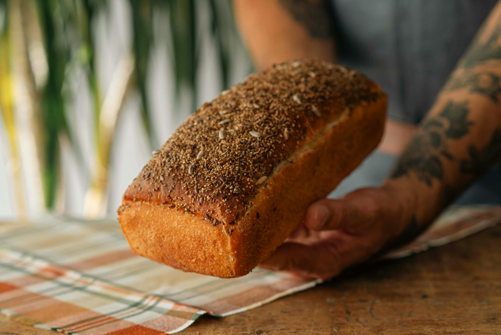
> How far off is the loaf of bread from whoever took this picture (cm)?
45.2
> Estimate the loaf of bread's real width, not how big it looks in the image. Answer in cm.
10.5
